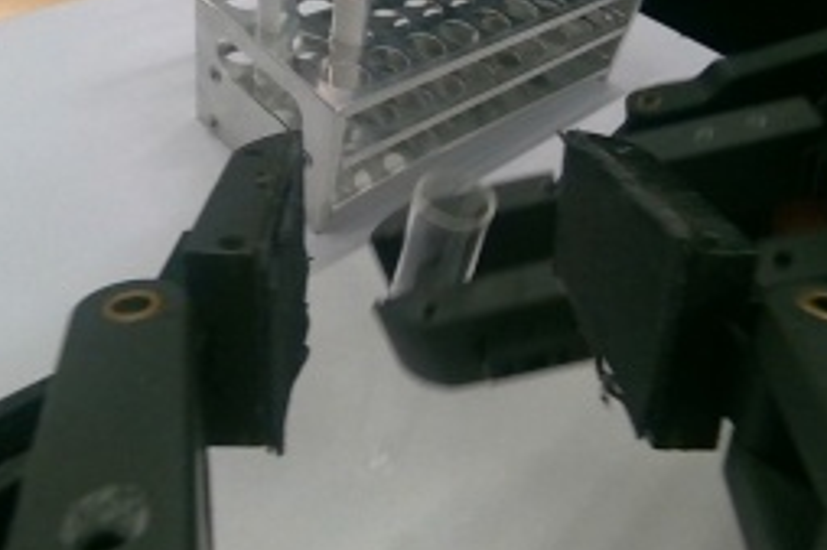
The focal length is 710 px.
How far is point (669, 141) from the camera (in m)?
0.154
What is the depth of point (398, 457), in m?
0.252
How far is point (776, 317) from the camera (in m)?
0.066
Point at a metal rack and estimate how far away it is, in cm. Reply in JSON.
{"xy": [486, 34], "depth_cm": 33.4}
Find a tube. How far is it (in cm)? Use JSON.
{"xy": [444, 235], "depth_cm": 13.7}
